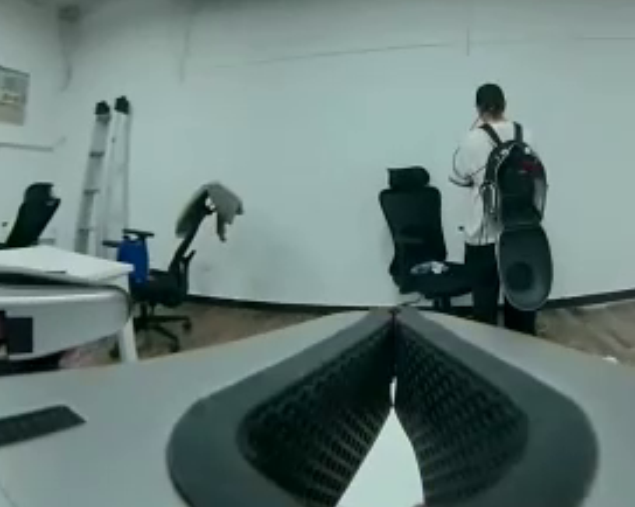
1. How far away does the office chair at pixel (412, 227) sit from the point where this was shot? No need to be exact.
234 cm
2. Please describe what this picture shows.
The picture shows a white-walled room in which a person wearing a backpack stands facing away from the camera, with office chairs, a ladder and desks nearby and dark, perforated gripper fingers in the foreground.
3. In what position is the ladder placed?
Upright, near the wall
4. Which of the backpack at pixel (496, 192) and the spot at pixel (246, 260) is at the greater distance from the camera?
the spot at pixel (246, 260)
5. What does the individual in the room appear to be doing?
Standing and facing the wall
